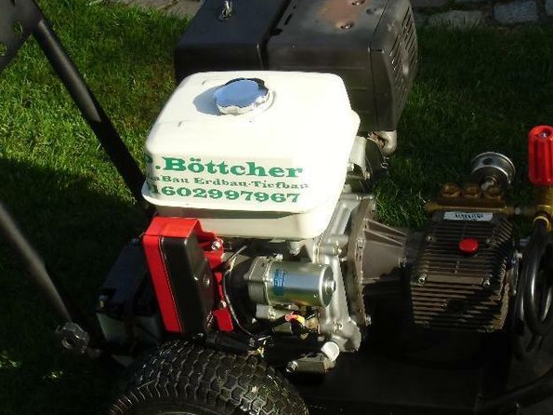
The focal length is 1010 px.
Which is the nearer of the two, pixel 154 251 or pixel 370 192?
pixel 154 251

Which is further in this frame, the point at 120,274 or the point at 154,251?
the point at 120,274

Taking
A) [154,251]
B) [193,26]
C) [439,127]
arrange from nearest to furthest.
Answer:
[154,251], [193,26], [439,127]

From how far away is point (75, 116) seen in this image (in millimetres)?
4837

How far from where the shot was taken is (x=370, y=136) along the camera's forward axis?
310 centimetres

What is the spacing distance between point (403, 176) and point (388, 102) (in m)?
1.17

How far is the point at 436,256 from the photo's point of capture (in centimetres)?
275

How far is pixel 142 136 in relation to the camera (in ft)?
14.9

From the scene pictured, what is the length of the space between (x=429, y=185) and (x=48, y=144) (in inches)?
70.2

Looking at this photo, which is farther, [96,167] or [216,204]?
[96,167]

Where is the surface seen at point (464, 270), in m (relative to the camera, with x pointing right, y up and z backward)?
(0.50, -0.17, -2.69)

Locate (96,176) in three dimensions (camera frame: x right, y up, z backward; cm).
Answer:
(-79, 14, -444)

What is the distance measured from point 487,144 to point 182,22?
1816 millimetres

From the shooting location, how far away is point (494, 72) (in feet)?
14.9

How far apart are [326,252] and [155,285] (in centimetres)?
48

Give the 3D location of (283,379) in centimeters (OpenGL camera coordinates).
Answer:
(2, -49, -286)

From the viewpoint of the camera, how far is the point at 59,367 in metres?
3.58

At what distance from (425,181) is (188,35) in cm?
136

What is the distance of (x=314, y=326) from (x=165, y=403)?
1.53ft

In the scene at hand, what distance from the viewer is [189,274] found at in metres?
2.64

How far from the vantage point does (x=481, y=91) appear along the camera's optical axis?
175 inches

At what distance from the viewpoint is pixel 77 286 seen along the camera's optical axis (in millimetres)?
3906

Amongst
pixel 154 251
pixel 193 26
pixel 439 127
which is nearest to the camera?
pixel 154 251
